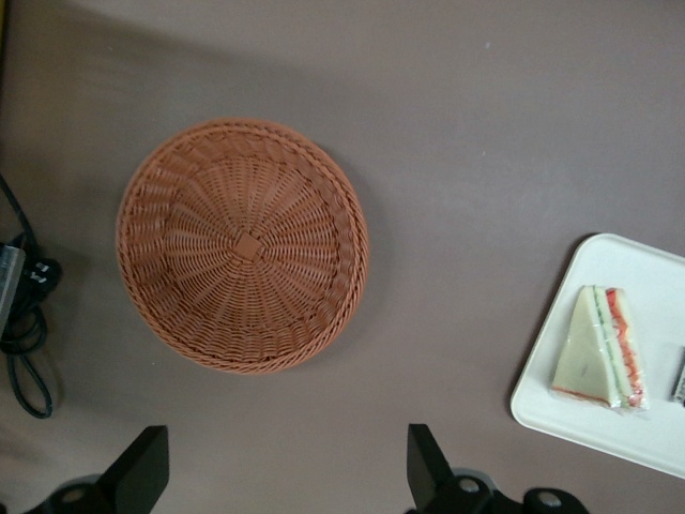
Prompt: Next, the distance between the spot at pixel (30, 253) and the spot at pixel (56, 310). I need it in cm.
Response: 8.1

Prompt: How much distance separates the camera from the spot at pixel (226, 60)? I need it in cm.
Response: 49.1

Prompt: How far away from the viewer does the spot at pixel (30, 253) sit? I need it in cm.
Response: 53.5

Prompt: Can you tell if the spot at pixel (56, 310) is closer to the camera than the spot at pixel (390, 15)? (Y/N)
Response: N

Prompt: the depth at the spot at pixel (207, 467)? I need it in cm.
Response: 58.5

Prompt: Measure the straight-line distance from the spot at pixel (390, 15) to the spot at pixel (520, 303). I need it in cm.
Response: 37.8

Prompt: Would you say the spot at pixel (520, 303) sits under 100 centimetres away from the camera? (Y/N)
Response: Y

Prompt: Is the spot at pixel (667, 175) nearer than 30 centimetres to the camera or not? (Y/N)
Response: N

